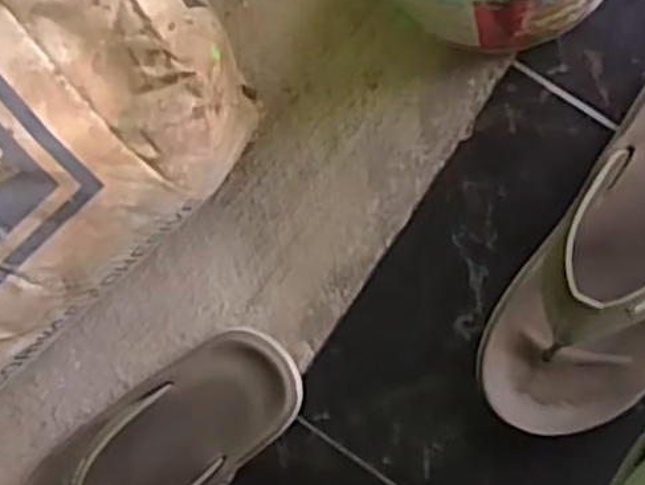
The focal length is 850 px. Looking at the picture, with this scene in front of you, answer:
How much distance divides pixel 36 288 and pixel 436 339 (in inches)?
11.14

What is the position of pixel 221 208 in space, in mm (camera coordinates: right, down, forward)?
(-77, -25, 649)

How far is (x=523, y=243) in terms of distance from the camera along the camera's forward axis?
602 millimetres

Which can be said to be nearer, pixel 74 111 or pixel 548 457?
pixel 74 111

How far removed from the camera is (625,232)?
22.28 inches

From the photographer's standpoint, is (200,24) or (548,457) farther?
(548,457)

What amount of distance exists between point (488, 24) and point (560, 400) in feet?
0.848

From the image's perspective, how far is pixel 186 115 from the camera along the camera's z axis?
51.2cm

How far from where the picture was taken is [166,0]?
0.528 metres

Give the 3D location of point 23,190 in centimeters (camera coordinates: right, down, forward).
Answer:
(-18.5, -3.2, 52.2)

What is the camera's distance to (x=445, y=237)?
0.616 m

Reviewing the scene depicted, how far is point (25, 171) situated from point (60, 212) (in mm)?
32

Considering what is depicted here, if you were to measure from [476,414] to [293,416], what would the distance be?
0.440 ft

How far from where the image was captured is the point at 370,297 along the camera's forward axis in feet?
2.067

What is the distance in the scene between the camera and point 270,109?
25.10 inches

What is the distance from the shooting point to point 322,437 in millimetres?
635

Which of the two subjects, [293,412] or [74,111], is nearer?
[74,111]

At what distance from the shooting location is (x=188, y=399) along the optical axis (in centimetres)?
63.3

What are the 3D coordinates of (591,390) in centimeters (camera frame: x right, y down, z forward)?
(18.7, 10.3, 58.7)

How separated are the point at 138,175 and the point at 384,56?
208 mm

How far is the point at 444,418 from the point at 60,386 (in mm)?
312
